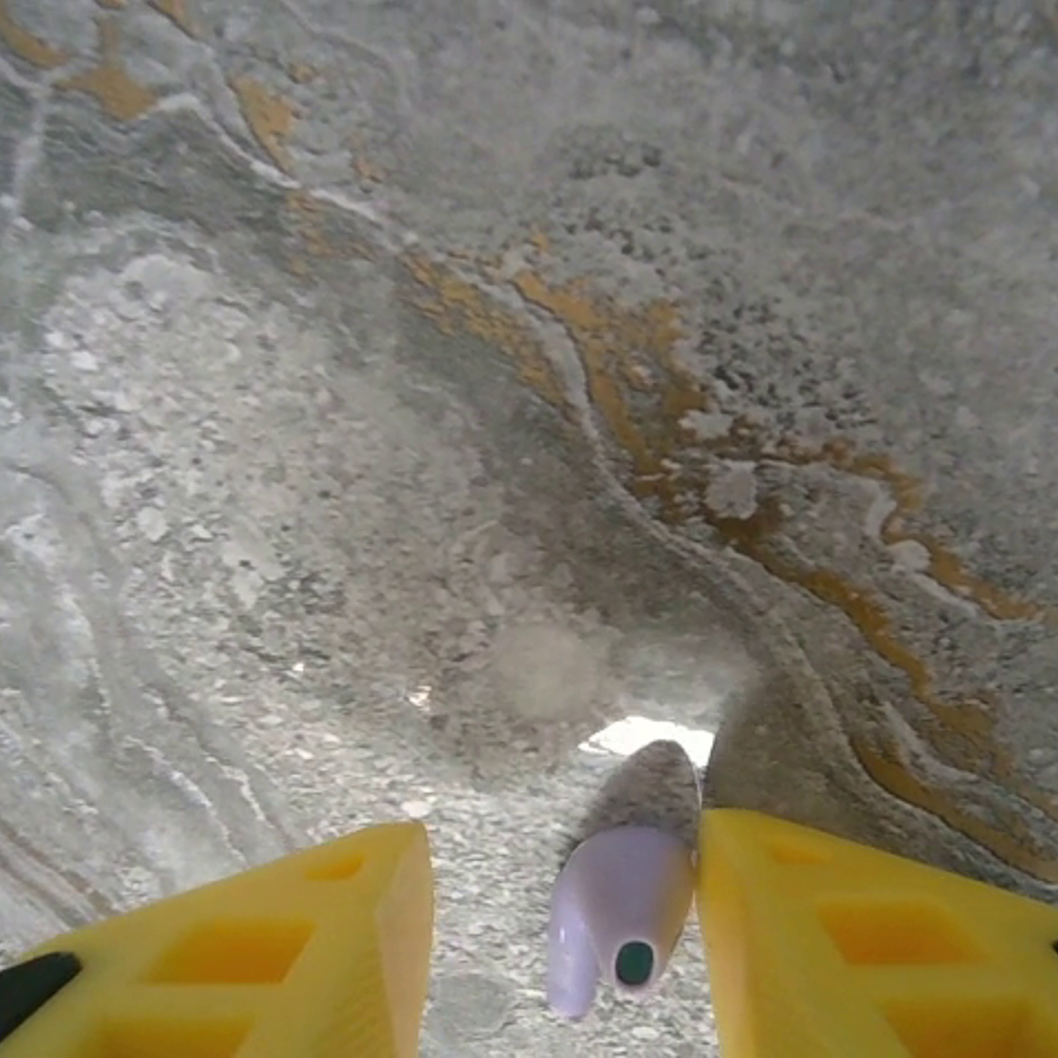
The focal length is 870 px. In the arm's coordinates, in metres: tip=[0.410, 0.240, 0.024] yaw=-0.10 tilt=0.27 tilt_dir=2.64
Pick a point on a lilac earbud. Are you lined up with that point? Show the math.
Lilac earbud: pixel (623, 893)
Going straight down, the gripper lands at: (578, 814)
Gap right in the image ≈ 0.006 m
Gap up in the image ≈ -0.004 m
Image right, in the arm's axes = (cos(yaw), sin(yaw)) = (cos(-0.10), sin(-0.10)) = (0.995, -0.100)
Image up, in the arm's axes = (-sin(yaw), cos(yaw)) = (0.100, 0.995)
Move = gap right * image right + gap up * image up = 0.006 * (0.995, -0.100) + (-0.004) * (0.100, 0.995) = (0.006, -0.005) m
Goal = tip + move = (0.410, 0.240) + (0.006, -0.005) = (0.416, 0.235) m
Length of the move = sqrt(0.006^2 + (-0.005)^2) = 0.008 m
Lined up (within 0.02 m)? 0.008 < 0.02, so yes
